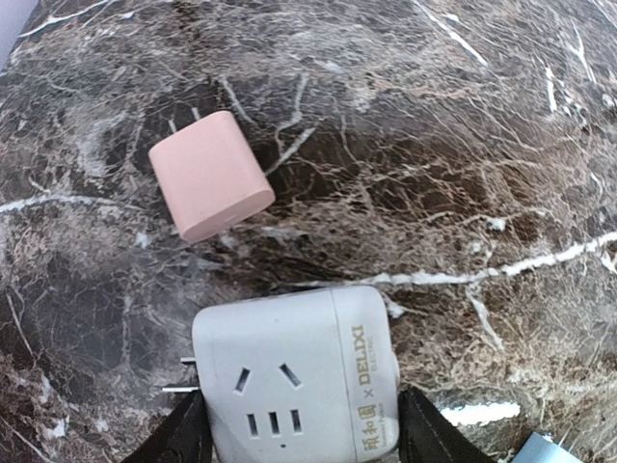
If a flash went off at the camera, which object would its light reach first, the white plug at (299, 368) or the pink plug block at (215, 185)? the white plug
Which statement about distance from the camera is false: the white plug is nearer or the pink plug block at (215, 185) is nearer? the pink plug block is nearer
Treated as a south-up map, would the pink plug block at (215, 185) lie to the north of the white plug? no
